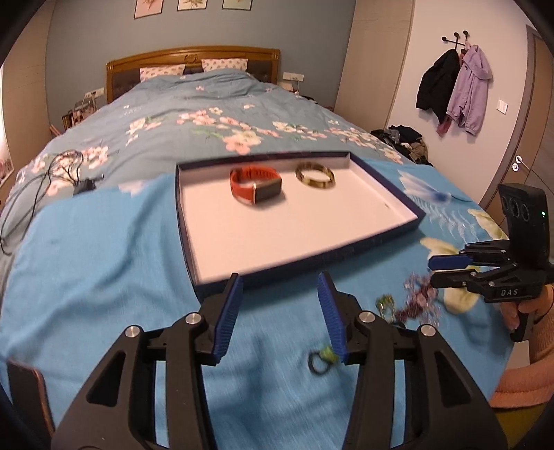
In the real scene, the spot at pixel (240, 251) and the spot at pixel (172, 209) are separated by 10 cm, point to point.
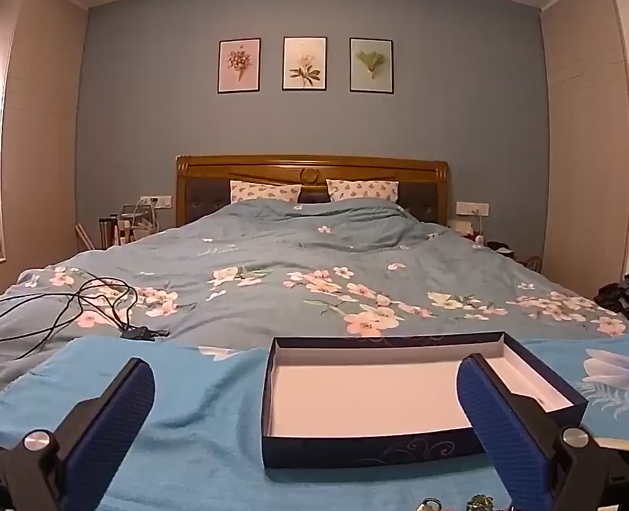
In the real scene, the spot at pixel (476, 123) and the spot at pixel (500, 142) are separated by 22 cm, point to point.
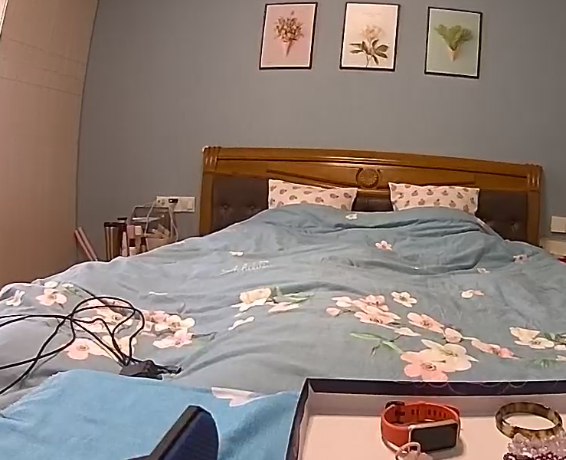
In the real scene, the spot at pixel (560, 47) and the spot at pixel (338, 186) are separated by 147 cm, point to point.
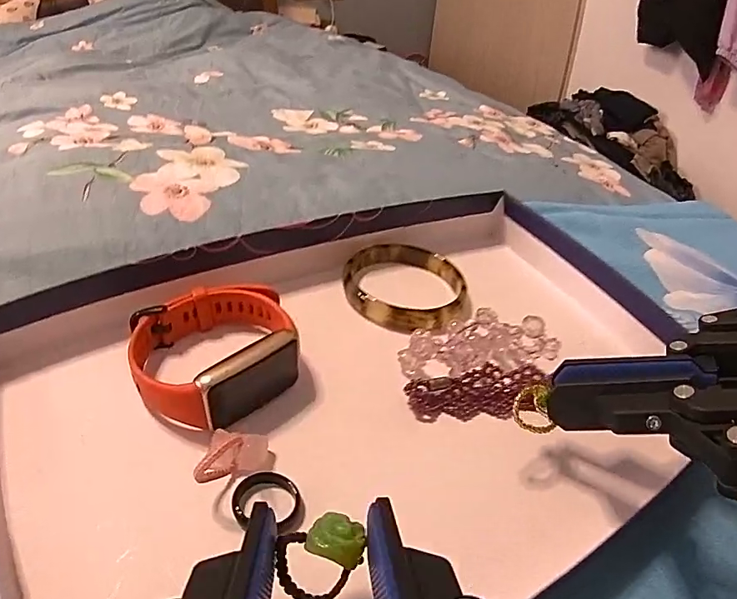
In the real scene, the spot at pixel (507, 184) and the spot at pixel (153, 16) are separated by 143 cm, point to point.
